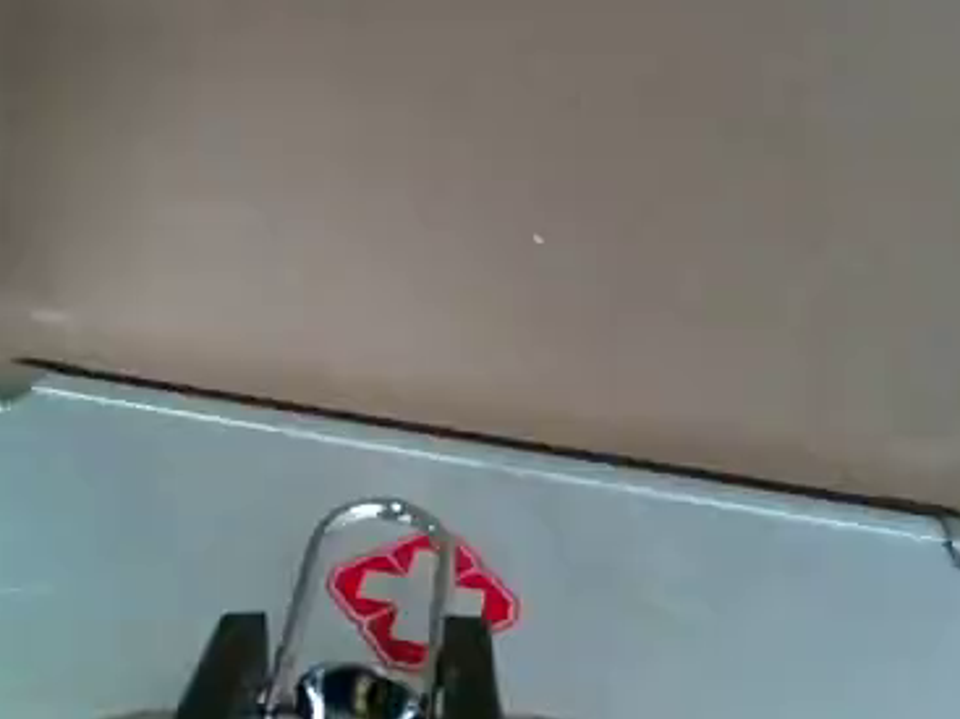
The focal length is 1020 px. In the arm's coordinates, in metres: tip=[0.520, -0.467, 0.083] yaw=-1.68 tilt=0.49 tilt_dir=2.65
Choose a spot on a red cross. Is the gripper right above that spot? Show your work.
Red cross: at (419, 597)
Going straight down, the gripper lands at: (359, 670)
Gap right in the image: about 0.003 m
Gap up in the image: about -0.012 m, ignoring height (the point only appears above the landing spot because of the viewpoint)
Image right, in the arm's axes = (cos(yaw), sin(yaw)) = (cos(-1.68), sin(-1.68)) = (-0.109, -0.994)
Image up, in the arm's axes = (-sin(yaw), cos(yaw)) = (0.994, -0.109)
Move = gap right * image right + gap up * image up = 0.003 * (-0.109, -0.994) + (-0.012) * (0.994, -0.109) = (-0.012, -0.002) m
New position = tip + move = (0.520, -0.467) + (-0.012, -0.002) = (0.508, -0.469) m
Length of the move = sqrt((-0.012)^2 + (-0.002)^2) = 0.012 m
Lined up (within 0.02 m)? 0.012 < 0.02, so yes
